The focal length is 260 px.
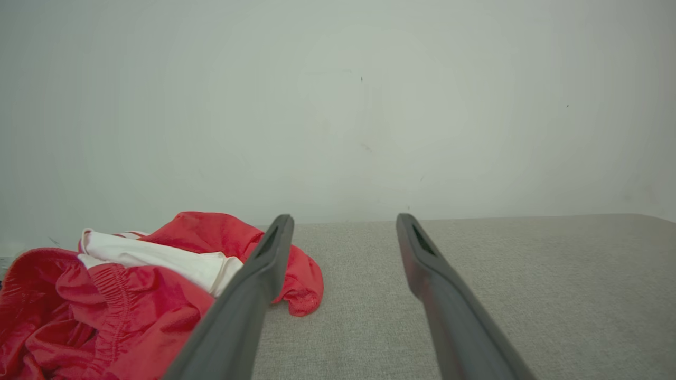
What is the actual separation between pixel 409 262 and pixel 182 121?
645 millimetres

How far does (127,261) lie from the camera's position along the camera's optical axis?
0.20m

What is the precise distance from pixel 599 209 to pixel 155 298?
1121mm

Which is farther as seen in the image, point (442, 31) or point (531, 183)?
point (531, 183)

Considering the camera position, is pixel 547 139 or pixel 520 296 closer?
pixel 520 296

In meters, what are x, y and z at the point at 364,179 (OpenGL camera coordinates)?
(0.069, 0.012, -0.670)

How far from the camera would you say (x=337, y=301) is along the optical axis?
0.844ft

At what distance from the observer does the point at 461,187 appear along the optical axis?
27.70 inches

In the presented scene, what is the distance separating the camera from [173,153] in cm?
60.6

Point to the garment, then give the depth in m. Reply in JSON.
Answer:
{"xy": [132, 295], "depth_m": 0.187}

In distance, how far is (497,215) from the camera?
744mm

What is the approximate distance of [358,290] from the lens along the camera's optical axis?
0.890 ft

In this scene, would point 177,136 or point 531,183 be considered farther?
point 531,183

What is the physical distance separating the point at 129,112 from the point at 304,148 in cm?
39.7

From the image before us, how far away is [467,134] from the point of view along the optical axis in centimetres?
65.0

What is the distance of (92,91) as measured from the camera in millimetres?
539

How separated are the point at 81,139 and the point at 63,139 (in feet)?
0.14

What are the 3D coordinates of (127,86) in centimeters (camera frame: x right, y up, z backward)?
(-45.4, 21.2, -54.4)
